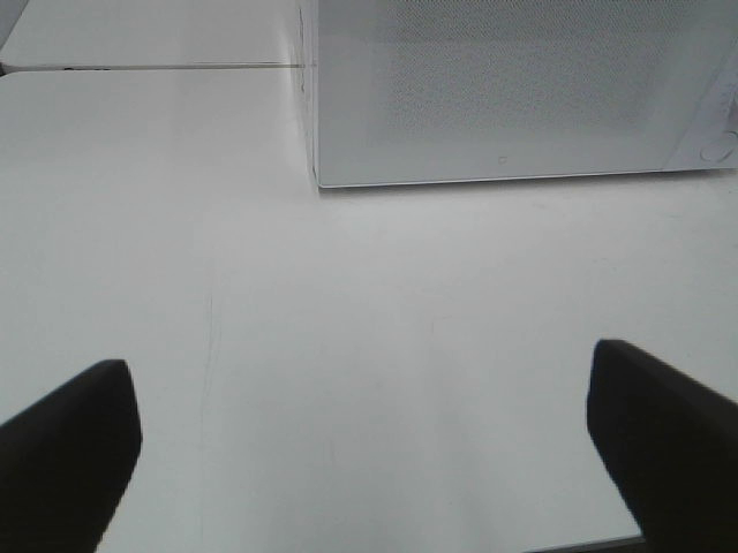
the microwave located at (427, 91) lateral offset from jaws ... Right 5 centimetres
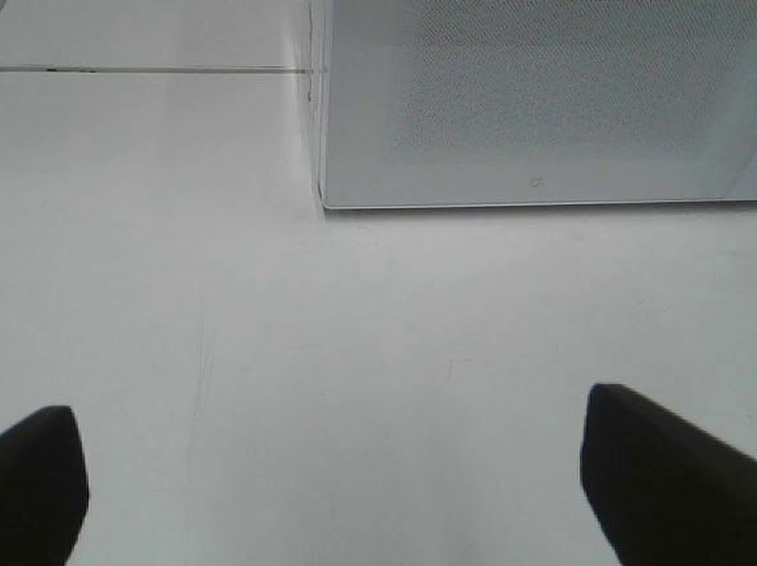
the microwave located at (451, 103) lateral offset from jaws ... Right 9 centimetres
